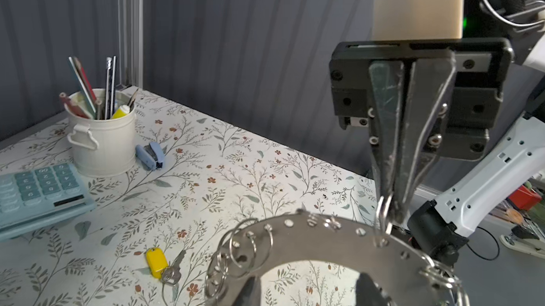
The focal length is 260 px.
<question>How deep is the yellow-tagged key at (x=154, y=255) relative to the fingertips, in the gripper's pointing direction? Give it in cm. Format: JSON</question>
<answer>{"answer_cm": 21.6}</answer>
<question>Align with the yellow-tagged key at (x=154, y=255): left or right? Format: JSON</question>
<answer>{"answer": "left"}</answer>
